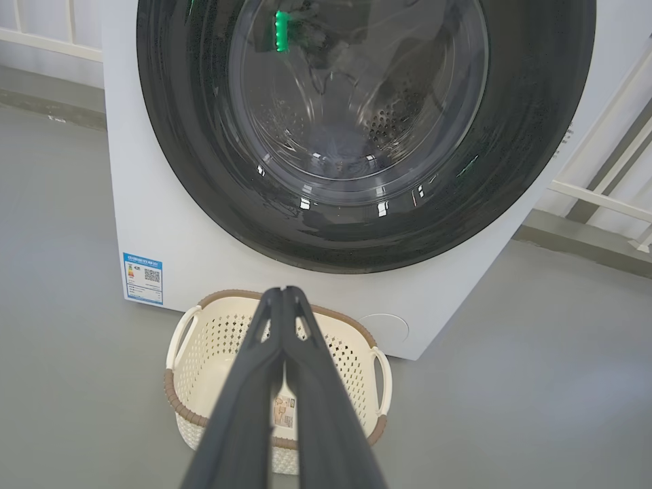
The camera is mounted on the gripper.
The scene depth at point (157, 314) is 57.0 cm.
From the lens, point (98, 312) is about 52.9 cm away.
The straight-line distance between point (114, 146) and point (141, 371) is 33.2 cm.
distance from point (98, 312) to point (218, 68) is roughly 45.0 cm
From the viewpoint of this photo, point (156, 282) is 52.3 cm away.
